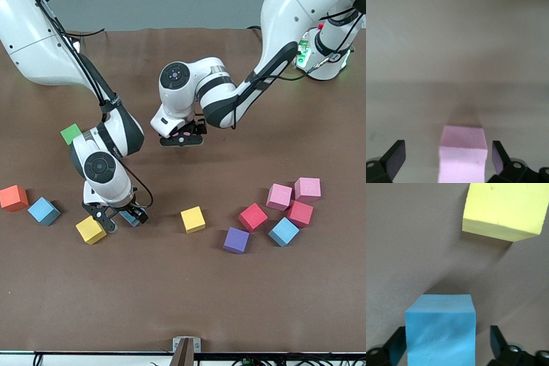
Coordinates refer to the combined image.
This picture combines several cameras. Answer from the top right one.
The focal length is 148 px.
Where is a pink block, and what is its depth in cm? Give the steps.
Pixel: (463, 152)
Opposite edges: (438, 153), (487, 154)
Apparent span = √((487 - 438)² + (154 - 153)²) = 49 px
Real span ≈ 5.9 cm
Distance from the camera = focal length × real span / apparent span = 148 × 5.9 / 49 = 17.8 cm
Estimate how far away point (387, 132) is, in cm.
24.0
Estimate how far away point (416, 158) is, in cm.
24.7
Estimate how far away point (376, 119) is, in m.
0.237
